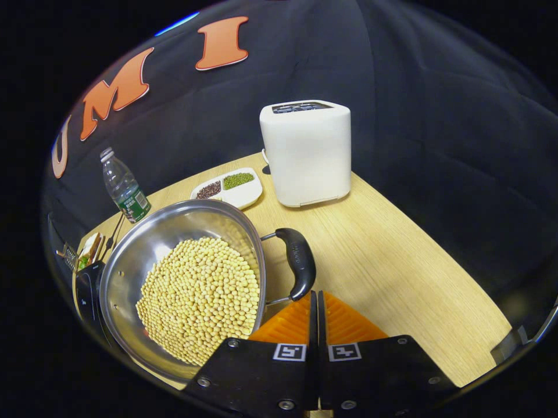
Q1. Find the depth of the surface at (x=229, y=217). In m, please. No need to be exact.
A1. 0.22 metres

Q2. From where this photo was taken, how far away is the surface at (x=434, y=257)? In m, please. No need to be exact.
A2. 0.16 metres

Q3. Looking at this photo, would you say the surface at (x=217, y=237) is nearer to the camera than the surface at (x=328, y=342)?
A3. no

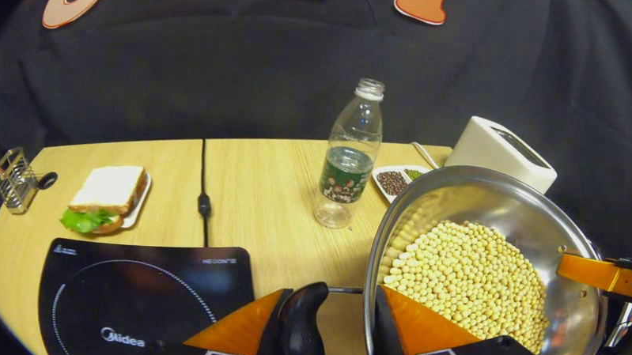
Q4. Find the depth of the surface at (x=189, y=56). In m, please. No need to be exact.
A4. 0.44 metres

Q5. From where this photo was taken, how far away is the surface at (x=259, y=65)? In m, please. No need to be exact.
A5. 0.50 metres

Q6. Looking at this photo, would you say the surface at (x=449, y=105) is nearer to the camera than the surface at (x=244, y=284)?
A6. no

